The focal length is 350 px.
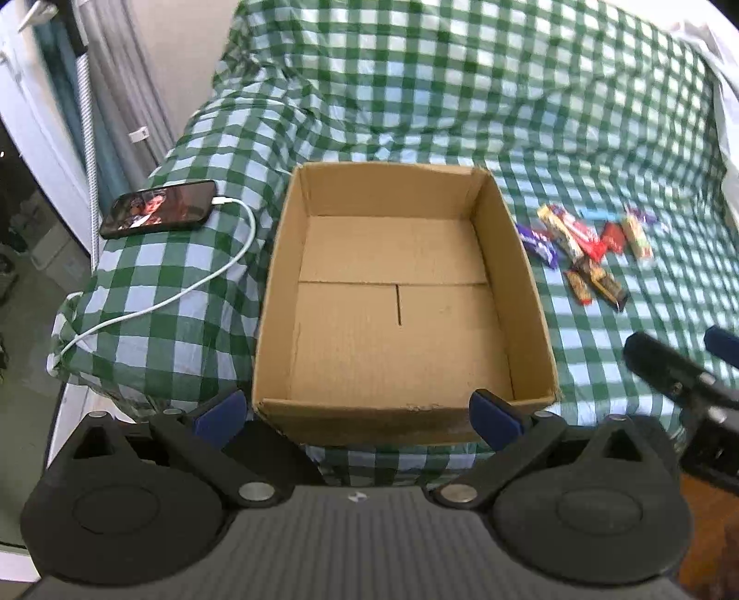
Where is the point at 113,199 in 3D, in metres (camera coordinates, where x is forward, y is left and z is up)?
(0.689, 0.637, 0.283)

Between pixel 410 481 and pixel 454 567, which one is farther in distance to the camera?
pixel 410 481

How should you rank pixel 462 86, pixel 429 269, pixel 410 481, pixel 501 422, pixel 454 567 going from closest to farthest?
1. pixel 454 567
2. pixel 501 422
3. pixel 410 481
4. pixel 429 269
5. pixel 462 86

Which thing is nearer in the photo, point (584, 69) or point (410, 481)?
point (410, 481)

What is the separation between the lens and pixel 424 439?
1.154 feet

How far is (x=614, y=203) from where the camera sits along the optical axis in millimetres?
583

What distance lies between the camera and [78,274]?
34.83 inches

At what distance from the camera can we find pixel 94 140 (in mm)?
559

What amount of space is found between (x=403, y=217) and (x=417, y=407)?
1.135 feet

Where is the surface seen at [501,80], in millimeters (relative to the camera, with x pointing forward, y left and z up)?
(554, -295, 476)

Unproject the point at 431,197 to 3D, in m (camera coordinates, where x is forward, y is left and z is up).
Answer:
(0.496, -0.109, 0.168)

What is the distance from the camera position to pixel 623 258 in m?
0.511

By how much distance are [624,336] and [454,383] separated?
0.317 meters

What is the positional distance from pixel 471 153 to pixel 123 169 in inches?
33.35

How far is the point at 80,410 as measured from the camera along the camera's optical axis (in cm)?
80.3

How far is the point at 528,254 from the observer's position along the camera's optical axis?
1.720 feet

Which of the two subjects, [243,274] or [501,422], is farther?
[243,274]

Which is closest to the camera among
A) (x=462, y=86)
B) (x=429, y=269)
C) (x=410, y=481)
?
(x=410, y=481)

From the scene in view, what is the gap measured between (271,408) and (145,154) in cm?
77.2

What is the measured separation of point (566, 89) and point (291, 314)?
733 mm

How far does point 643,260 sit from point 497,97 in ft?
1.477

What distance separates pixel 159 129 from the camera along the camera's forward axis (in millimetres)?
799

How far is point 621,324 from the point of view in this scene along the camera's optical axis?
43.8cm
